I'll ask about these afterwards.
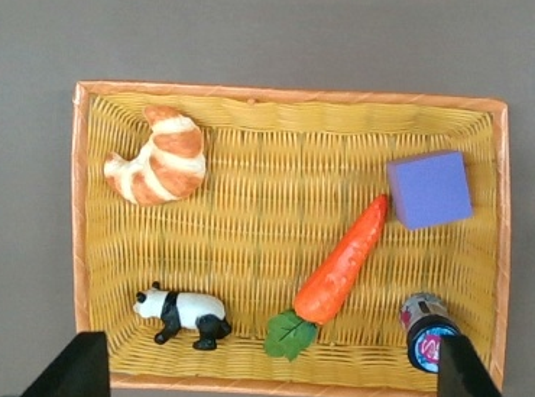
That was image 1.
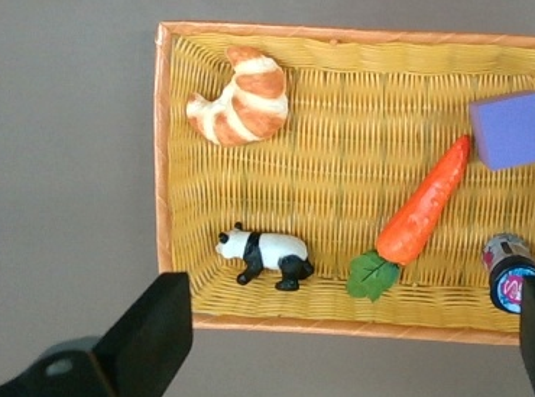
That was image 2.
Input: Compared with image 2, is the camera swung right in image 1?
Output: yes
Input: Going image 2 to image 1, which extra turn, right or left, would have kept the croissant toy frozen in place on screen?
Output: left
